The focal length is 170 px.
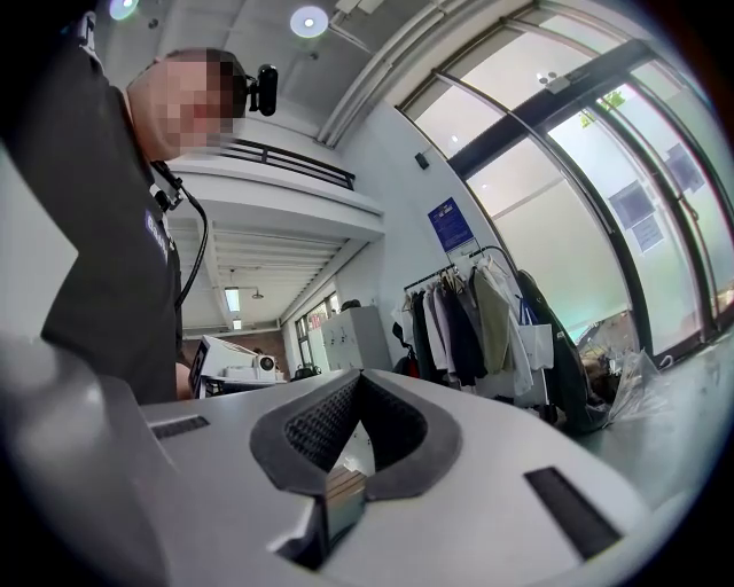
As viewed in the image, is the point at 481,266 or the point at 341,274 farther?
the point at 341,274

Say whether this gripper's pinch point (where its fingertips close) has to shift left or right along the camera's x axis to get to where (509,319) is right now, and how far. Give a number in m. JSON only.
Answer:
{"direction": "right", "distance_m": 0.809}

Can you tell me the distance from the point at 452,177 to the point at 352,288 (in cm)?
196.8

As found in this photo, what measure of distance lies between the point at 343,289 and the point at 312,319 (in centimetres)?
218.0

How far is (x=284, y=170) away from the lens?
141.0 cm

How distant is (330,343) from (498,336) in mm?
2036

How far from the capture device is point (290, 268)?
2.967 meters

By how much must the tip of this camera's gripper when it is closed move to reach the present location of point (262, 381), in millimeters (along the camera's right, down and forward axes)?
(-109, 54, 64)

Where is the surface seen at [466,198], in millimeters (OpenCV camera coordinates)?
(924, -804, 1324)

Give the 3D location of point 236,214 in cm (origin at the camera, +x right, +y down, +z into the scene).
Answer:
(-108.9, -63.6, 124.3)

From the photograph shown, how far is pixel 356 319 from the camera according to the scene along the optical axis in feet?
6.598

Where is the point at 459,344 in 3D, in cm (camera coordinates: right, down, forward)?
(60.8, 35.4, 99.0)

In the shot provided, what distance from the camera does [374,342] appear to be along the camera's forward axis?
79.34 inches

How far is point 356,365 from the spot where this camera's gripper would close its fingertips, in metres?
2.001

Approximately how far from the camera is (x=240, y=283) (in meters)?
2.856

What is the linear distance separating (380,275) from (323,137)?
9.871 feet

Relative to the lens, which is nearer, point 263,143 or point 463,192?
point 463,192

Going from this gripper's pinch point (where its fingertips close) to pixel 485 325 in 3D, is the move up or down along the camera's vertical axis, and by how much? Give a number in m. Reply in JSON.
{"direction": "down", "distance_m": 0.154}

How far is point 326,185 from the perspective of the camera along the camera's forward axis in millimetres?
1687

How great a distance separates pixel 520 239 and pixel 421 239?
0.967m

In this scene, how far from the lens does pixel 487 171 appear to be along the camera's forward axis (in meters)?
1.405

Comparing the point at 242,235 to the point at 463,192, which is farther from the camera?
the point at 242,235

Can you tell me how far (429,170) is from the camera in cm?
157.6

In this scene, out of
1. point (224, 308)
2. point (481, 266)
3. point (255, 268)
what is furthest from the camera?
point (224, 308)

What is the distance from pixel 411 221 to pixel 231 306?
10.999ft

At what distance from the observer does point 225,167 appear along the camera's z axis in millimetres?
1033

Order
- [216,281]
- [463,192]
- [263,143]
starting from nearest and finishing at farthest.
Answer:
[463,192]
[263,143]
[216,281]
